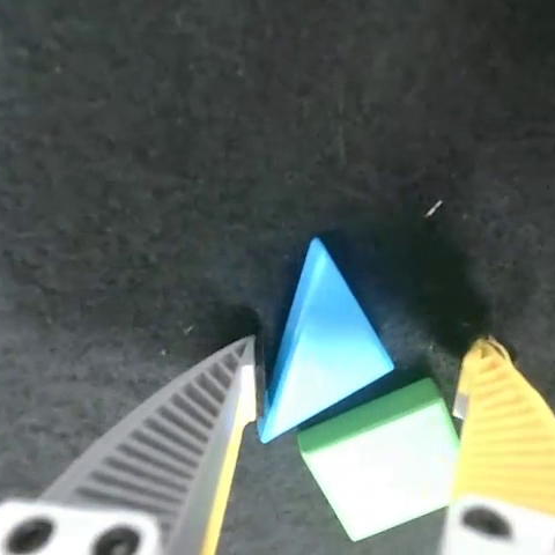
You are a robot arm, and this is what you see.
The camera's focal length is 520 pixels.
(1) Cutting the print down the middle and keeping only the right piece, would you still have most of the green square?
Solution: yes
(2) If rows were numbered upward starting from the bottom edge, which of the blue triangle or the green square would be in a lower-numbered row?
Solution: the green square
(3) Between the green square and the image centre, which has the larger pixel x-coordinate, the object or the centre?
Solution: the object
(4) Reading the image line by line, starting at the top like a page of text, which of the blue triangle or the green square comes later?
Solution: the green square
